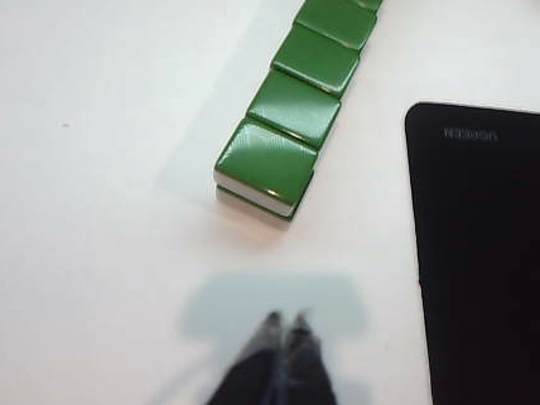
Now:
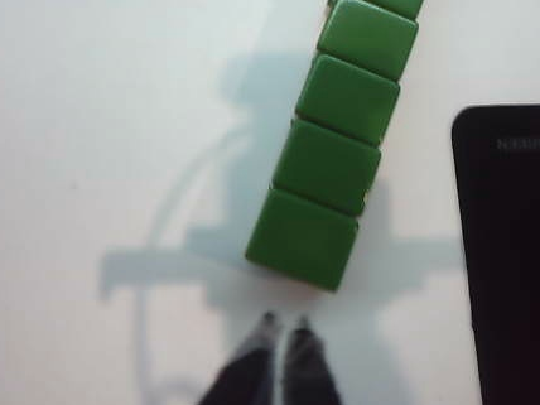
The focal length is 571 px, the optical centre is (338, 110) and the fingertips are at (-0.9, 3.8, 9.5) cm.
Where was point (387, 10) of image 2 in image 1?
[352, 4]
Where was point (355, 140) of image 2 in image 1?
[318, 90]
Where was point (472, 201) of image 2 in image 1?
[421, 175]
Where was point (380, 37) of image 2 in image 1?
[345, 19]
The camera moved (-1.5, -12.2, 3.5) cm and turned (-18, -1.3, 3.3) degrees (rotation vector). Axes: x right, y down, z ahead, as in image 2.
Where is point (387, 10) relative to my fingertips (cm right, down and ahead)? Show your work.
In image 1: (352, 4)
Lens distortion: small
Without the rotation = (352, 4) rotated by (18, 1.3, -3.3) degrees = (355, -201)
Parallax in y = -201 − 10 = -211 px
Pixels from centre = -201 − 110 = -311 px
Depth = (focal length × move down − pixels from centre × move ahead) / parallax = (571 × (-12.2) − (-311) × 3.5) / (-211) = (-6966.2 − (-1088.5)) / (-211) = -5877.7 / (-211) = 27.9 cm
Right of the camera = (x − centre x) × depth / focal length = (387 − 338) × 27.9 / 571 = 2.4 cm
Down from the camera = (y − centre y) × depth / focal length = (10 − 110) × 27.9 / 571 = -4.9 cm
Offset = (right, down, depth) − fingertips = (2.4, -4.9, 27.9) − (-0.9, 3.8, 9.5) = (3.3, -8.7, 18.4) cm
Between the fingers? no
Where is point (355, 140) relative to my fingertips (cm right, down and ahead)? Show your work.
In image 1: (318, 90)
Lens distortion: small
Without the rotation = (318, 90) rotated by (18, 1.3, -3.3) degrees = (324, -97)
Parallax in y = -97 − 140 = -237 px
Pixels from centre = -97 − 110 = -207 px
Depth = (focal length × move down − pixels from centre × move ahead) / parallax = (571 × (-12.2) − (-207) × 3.5) / (-237) = (-6966.2 − (-724.5)) / (-237) = -6241.7 / (-237) = 26.3 cm
Right of the camera = (x − centre x) × depth / focal length = (355 − 338) × 26.3 / 571 = 0.8 cm
Down from the camera = (y − centre y) × depth / focal length = (140 − 110) × 26.3 / 571 = 1.4 cm
Offset = (right, down, depth) − fingertips = (0.8, 1.4, 26.3) − (-0.9, 3.8, 9.5) = (1.7, -2.4, 16.8) cm
Between the fingers? no
